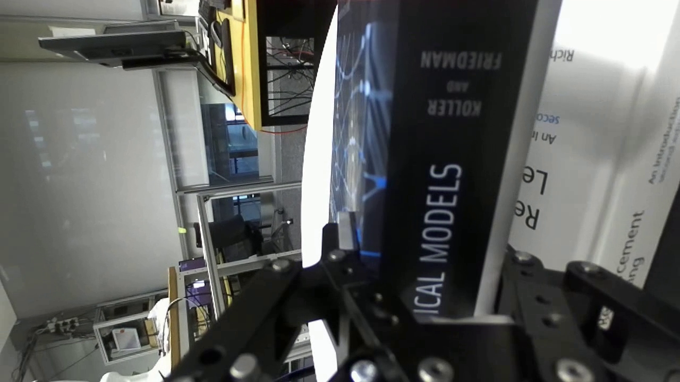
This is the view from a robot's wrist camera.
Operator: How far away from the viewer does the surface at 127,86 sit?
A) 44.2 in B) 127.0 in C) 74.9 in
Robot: B
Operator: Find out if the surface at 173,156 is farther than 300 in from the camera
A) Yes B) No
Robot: B
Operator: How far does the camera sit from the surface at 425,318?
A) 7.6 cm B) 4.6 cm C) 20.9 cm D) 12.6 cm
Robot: D
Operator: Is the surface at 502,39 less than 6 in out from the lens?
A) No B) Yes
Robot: B
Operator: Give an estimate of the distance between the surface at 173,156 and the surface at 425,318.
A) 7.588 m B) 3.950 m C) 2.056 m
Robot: B
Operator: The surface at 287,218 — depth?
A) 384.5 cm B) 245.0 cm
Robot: A
